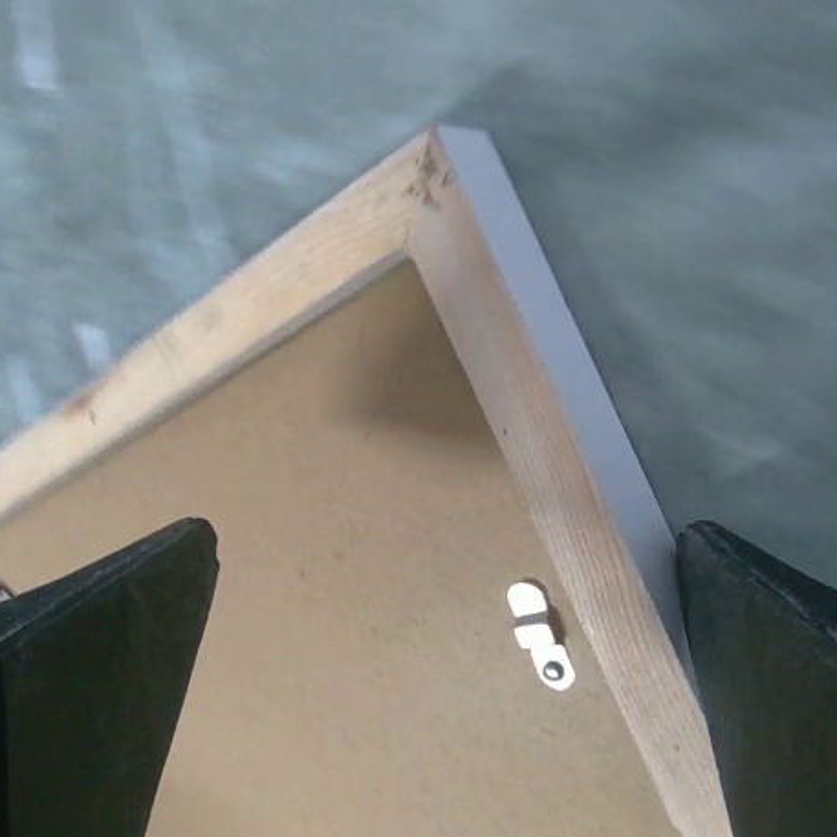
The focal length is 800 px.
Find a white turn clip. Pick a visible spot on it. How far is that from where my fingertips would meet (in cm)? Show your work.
Where the fingertips would meet: at (443, 536), depth ≈ 14.9 cm
White turn clip: at (537, 638), depth ≈ 16.8 cm
Ahead = object depth - fingertip depth = 16.8 - 14.9 = 1.9 cm
Right of the fingertips ≈ 1.9 cm
Down from the fingertips ≈ 2.4 cm
Distance = √(ahead² + right² + down²) = √(1.9² + 1.9² + 2.4²) = 3.6 cm
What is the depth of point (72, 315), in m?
0.227
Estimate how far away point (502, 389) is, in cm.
15.4
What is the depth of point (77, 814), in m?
0.098
